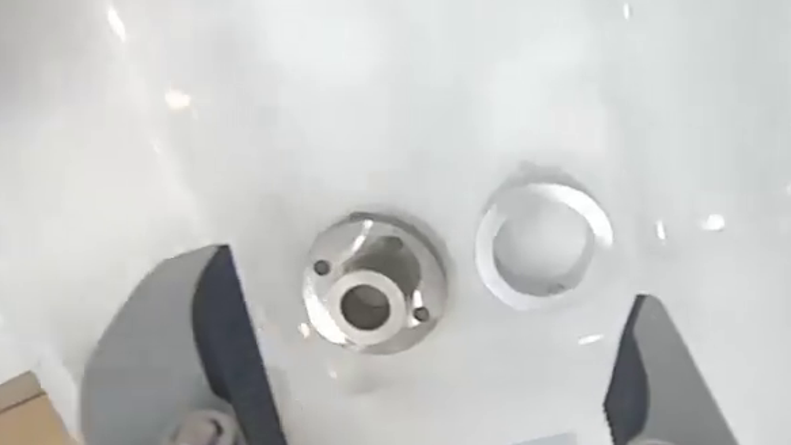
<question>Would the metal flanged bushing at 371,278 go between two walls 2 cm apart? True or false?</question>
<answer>False</answer>
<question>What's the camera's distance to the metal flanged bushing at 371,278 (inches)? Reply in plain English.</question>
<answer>The range from the camera to the metal flanged bushing at 371,278 is 9.3 in.</answer>
